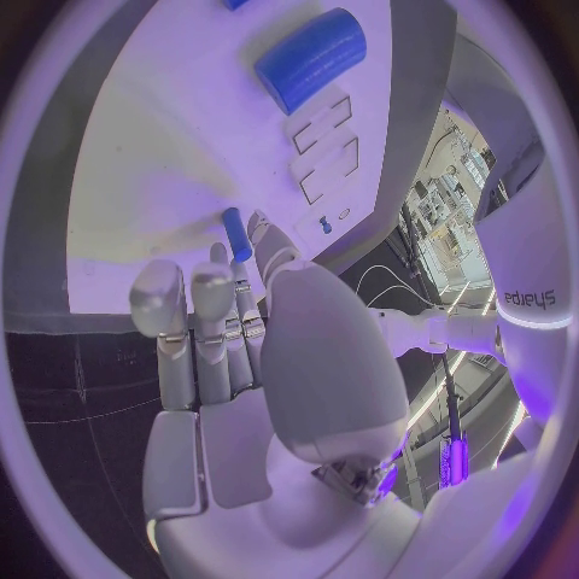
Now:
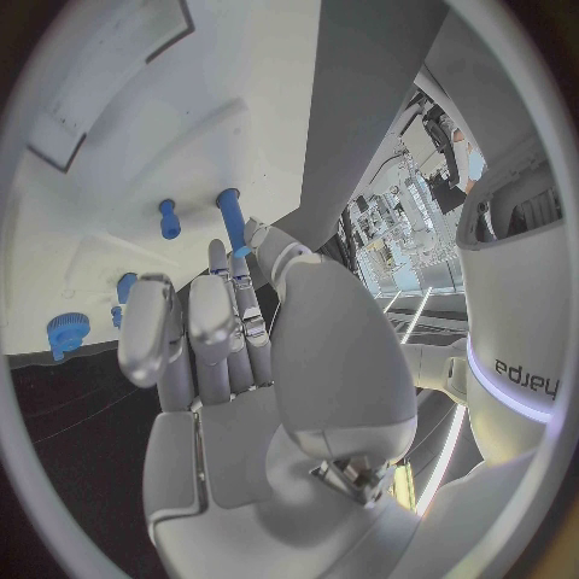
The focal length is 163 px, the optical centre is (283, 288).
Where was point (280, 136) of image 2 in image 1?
[367, 181]
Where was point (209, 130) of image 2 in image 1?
[343, 187]
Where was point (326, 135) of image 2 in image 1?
[388, 172]
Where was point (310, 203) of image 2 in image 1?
[380, 208]
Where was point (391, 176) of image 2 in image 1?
[446, 156]
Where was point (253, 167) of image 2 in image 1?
[355, 197]
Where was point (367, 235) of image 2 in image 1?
[430, 222]
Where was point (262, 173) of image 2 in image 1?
[358, 199]
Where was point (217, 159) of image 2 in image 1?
[343, 197]
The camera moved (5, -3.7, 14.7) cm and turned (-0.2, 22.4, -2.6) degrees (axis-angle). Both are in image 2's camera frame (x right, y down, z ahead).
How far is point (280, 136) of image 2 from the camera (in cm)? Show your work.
In image 1: (367, 181)
Lens distortion: too large to triangulate
Estimated depth ≈ 11.0 cm
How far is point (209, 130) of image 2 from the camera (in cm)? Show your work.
In image 1: (343, 187)
Lens distortion: too large to triangulate
Estimated depth ≈ 7.4 cm
